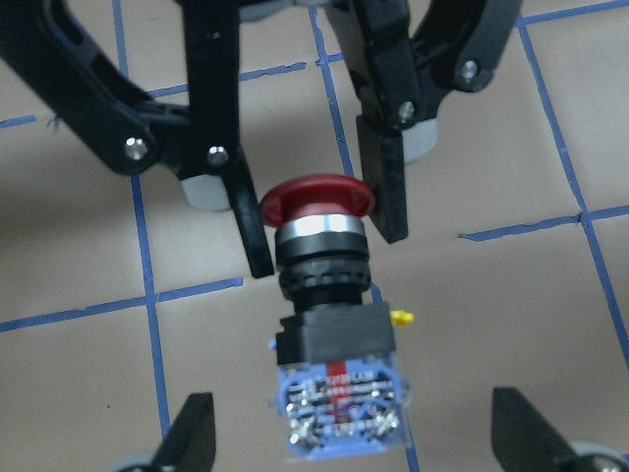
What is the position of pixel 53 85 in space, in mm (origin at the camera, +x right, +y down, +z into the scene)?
(-60, -33, 102)

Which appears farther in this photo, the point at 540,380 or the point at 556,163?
the point at 556,163

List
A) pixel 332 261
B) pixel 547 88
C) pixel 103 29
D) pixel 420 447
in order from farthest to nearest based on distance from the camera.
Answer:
pixel 103 29, pixel 547 88, pixel 420 447, pixel 332 261

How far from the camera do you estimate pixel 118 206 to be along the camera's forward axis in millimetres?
515

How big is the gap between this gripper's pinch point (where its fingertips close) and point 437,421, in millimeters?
338

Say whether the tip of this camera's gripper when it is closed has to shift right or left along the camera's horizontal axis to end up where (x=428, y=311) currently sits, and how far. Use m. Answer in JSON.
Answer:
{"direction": "right", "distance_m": 0.103}

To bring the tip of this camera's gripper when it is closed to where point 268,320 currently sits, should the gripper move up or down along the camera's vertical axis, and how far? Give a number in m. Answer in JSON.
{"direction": "down", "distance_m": 0.032}

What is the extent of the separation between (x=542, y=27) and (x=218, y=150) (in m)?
0.558

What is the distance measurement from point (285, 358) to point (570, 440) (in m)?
0.429

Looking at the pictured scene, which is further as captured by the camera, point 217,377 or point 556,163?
point 556,163

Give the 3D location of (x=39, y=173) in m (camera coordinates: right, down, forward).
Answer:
(-0.327, -0.069, 0.527)

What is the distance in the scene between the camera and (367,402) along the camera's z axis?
0.140 m

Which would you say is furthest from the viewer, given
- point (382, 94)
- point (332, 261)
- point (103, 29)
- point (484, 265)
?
point (103, 29)

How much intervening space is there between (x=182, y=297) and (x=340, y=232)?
0.383 metres

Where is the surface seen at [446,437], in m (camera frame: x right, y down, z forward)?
(0.125, 0.203, 0.451)

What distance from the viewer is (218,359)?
475 mm

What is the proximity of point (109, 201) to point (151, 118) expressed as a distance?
44.6 cm

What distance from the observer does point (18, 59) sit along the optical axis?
9.8cm

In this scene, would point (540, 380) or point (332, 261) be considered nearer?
point (332, 261)

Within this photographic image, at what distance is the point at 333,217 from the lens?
0.150 metres

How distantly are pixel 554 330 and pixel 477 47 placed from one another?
1.396 feet

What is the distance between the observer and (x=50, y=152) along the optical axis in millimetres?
532

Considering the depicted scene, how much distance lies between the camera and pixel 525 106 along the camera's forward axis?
521mm

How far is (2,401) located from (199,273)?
24.3 cm

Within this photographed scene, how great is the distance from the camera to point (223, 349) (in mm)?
477

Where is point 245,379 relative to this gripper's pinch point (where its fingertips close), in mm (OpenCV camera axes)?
(-89, 91, 310)

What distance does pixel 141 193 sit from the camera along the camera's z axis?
518 mm
